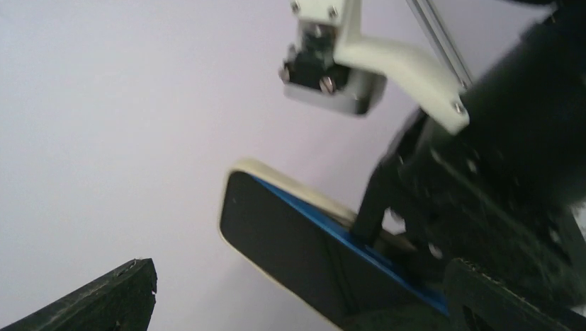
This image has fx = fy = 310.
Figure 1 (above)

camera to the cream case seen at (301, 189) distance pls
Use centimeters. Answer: 17.0 centimetres.
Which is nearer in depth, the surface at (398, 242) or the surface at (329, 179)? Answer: The surface at (398, 242).
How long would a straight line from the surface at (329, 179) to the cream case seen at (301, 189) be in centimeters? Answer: 34.9 centimetres.
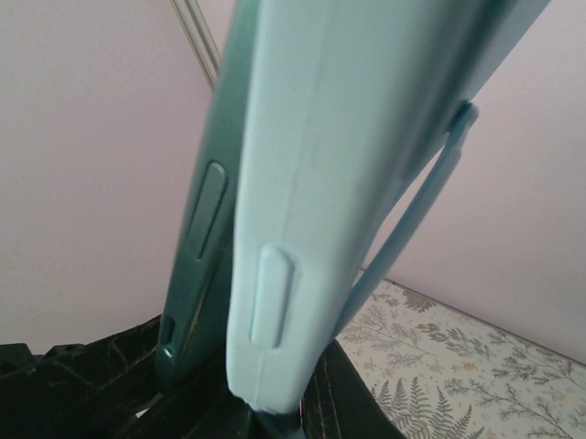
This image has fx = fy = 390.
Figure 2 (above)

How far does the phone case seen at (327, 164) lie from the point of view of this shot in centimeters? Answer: 4.5 centimetres.
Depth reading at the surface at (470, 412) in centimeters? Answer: 45.7 centimetres.
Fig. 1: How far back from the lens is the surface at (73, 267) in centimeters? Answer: 35.8 centimetres.
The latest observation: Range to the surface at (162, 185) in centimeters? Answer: 68.4 centimetres.
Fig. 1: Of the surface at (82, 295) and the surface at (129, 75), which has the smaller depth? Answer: The surface at (82, 295).
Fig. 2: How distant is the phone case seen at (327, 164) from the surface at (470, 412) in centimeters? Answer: 51.4 centimetres.
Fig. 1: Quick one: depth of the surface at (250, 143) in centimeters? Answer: 45.6 centimetres.
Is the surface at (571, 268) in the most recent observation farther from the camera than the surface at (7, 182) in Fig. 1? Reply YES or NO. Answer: YES.
